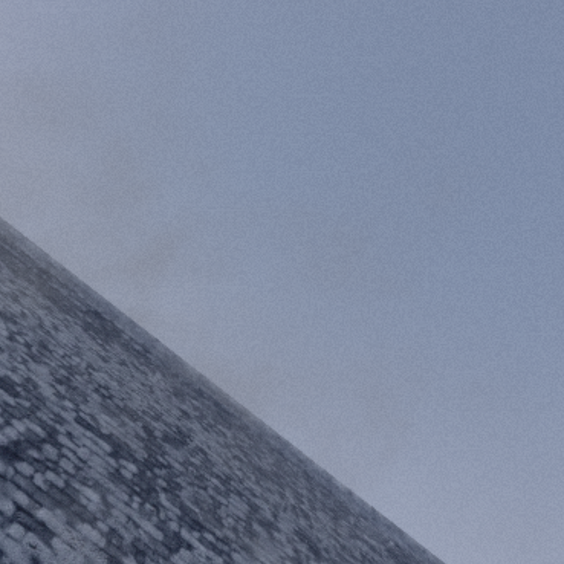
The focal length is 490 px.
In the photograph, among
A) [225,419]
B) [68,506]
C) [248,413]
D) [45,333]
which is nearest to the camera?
[68,506]

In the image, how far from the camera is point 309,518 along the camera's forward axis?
913cm

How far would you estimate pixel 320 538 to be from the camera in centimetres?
881

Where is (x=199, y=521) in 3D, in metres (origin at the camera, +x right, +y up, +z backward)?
(-1.14, -3.08, -6.72)

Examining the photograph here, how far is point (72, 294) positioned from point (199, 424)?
11.8 feet

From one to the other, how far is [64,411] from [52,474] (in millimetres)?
1184

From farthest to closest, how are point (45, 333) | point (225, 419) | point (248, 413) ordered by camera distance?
1. point (248, 413)
2. point (225, 419)
3. point (45, 333)

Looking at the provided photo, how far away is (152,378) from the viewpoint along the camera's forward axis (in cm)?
925

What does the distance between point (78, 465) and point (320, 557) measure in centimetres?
433

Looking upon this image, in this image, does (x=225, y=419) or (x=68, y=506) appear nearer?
(x=68, y=506)

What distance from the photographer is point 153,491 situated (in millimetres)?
6521

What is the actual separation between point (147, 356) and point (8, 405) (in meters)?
4.14

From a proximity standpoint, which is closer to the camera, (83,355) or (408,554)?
(83,355)

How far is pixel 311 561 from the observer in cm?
798

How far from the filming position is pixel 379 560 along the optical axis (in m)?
9.80

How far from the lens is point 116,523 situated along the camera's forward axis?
557 cm

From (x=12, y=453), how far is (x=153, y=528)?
1.86 m

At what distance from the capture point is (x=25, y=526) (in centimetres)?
464

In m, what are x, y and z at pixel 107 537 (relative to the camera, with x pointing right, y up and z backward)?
(-1.87, -2.65, -5.32)

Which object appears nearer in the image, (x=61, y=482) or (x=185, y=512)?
(x=61, y=482)

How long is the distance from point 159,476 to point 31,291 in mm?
4204

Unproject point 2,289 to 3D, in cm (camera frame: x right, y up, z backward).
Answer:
(-481, -13, -789)

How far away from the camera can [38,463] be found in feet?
17.7
